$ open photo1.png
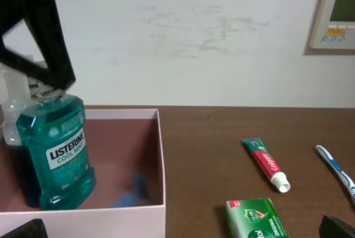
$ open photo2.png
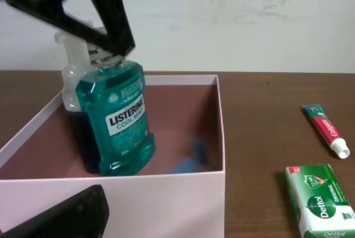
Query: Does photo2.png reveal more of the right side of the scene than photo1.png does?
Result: no
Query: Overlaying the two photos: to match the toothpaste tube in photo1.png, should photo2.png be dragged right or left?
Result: left
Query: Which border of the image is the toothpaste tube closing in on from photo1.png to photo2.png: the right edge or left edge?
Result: right edge
